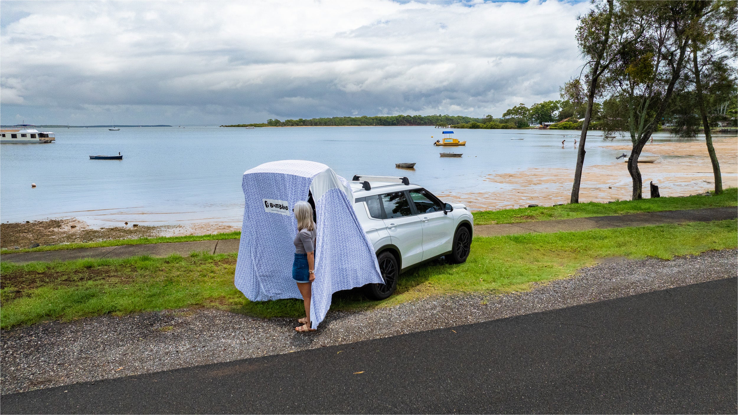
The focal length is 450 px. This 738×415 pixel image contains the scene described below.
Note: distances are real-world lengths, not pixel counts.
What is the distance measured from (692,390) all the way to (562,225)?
8.68 meters

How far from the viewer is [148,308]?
6.36 meters

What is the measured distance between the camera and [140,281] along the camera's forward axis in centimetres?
764

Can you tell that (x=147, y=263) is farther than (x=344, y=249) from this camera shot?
Yes

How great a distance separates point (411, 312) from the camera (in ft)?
20.6

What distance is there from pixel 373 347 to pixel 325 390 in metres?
0.99

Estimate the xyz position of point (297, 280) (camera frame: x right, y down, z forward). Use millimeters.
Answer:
(-888, 904, 5547)

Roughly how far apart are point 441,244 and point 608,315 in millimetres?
2919

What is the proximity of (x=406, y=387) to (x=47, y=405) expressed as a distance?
3.35m

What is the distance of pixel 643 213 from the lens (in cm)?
1400

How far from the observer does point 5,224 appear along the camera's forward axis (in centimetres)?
1981

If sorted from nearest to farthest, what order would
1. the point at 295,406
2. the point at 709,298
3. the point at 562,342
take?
the point at 295,406, the point at 562,342, the point at 709,298

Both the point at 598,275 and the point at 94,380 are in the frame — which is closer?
the point at 94,380

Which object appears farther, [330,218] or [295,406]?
[330,218]

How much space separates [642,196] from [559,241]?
13.2 m

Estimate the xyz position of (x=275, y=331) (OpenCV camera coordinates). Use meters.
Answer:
(-1.20, 1.58, 5.68)

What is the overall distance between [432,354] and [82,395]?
11.6 ft

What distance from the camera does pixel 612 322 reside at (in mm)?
5836

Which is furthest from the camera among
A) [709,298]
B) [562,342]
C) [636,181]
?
[636,181]

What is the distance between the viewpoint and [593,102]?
58.3ft

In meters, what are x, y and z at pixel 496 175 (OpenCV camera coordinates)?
(11.27, -2.87, 39.41)

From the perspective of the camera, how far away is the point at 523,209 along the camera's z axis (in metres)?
16.1

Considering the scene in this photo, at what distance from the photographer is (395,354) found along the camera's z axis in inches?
198
